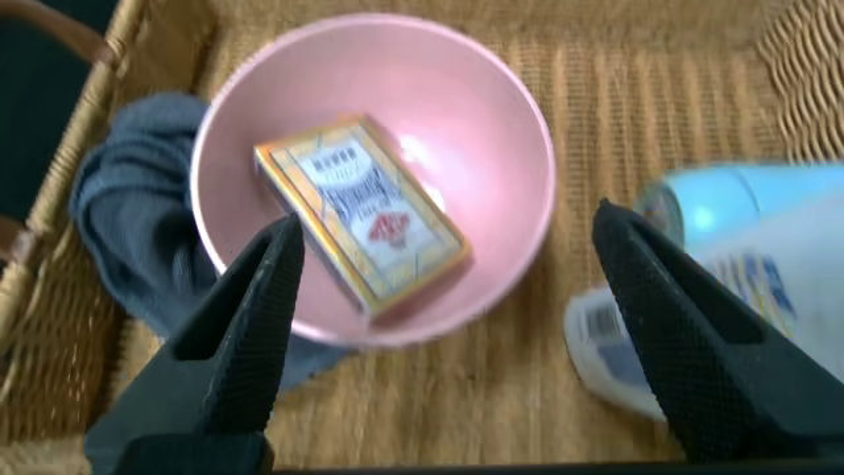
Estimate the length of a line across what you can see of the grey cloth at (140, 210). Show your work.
Actual span ≈ 11.3 cm
Edges: (135, 104), (147, 322)
Apparent span = √((147 - 135)² + (322 - 104)²) = 218 px
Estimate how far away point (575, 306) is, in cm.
21.5
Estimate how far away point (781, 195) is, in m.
0.170
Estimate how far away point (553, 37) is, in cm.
29.2
